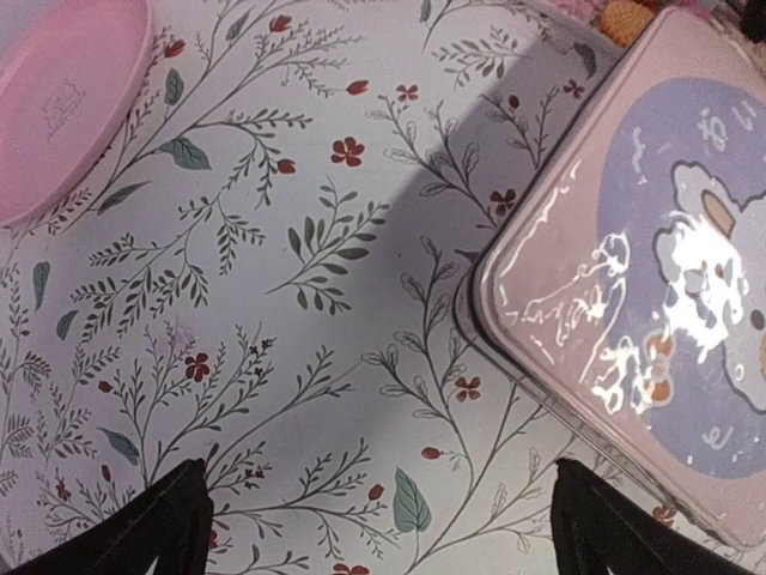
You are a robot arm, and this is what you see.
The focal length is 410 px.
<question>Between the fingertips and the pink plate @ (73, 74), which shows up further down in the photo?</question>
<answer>In the photo, the fingertips appear further down.</answer>
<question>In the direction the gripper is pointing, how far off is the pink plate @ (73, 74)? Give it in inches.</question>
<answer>It's 7.8 inches.</answer>
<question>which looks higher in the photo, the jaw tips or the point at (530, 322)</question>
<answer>In the photo, the point at (530, 322) appears higher than the jaw tips.</answer>
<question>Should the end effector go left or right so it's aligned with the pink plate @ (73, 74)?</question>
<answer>Left, as far as I can tell.</answer>
